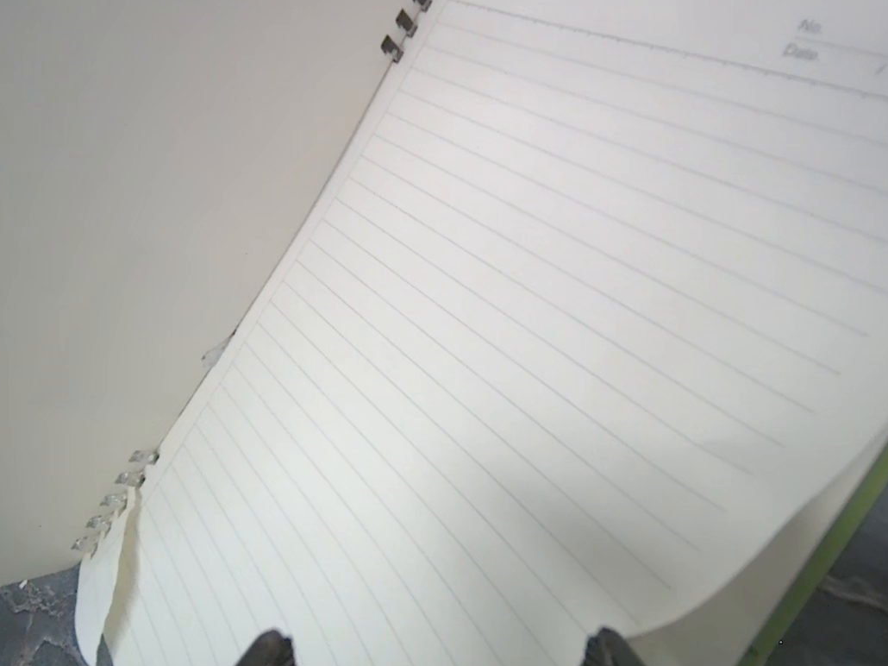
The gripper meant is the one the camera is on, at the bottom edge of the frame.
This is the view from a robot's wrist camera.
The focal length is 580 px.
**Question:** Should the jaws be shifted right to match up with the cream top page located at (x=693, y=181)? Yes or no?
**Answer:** Yes

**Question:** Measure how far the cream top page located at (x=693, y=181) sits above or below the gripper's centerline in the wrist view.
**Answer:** Up by 0.056 m

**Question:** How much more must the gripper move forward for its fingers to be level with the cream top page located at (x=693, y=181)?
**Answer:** 0.074 m

